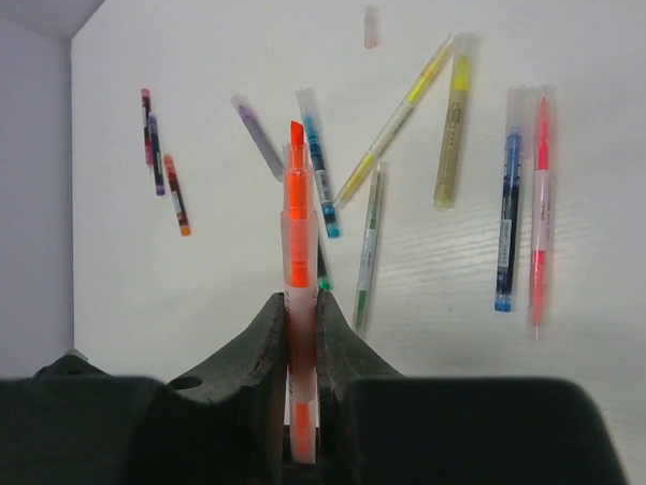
Next: the point at <384, 368> or the point at <607, 33>, which is closer to the camera? -> the point at <384, 368>
From where this photo was taken, how far away is the point at <546, 37> in cm? -> 26.2 cm
How much farther off is the point at <84, 152> than the point at <309, 217> in cm? -> 58.6 cm
What depth would a depth sensor at the camera report for the point at <285, 345> in cm? -> 11.9 cm
Please tell me the depth of the point at <210, 284> as seen from the camera. Answer in cm. -> 46.5 cm
